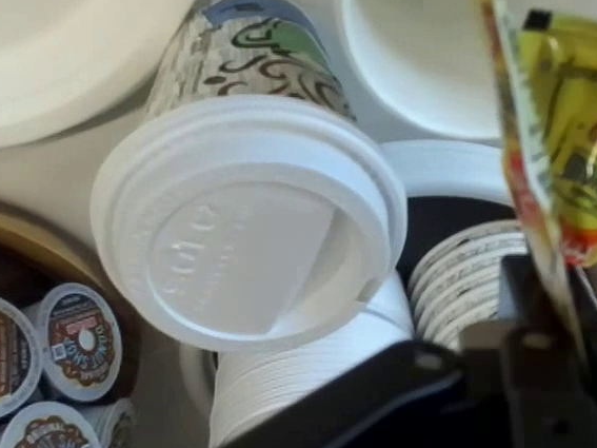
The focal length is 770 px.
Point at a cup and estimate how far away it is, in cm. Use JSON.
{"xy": [246, 197], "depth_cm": 20.4}
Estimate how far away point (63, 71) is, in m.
0.288
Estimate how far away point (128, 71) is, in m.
0.284
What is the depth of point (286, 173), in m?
0.201
